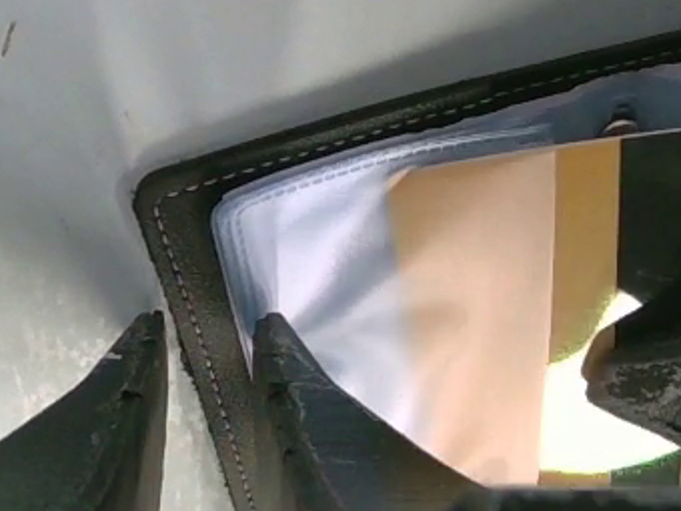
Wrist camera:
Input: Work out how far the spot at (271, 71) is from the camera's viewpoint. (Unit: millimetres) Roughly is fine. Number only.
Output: 128
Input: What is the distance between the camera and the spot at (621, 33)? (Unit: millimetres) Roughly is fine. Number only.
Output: 147
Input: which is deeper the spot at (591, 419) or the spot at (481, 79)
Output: spot at (591, 419)
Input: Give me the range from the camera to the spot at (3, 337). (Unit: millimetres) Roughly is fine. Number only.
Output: 138
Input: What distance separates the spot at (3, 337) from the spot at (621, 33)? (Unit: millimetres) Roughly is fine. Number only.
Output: 114
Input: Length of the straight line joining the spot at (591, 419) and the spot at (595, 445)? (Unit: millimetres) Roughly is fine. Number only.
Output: 8
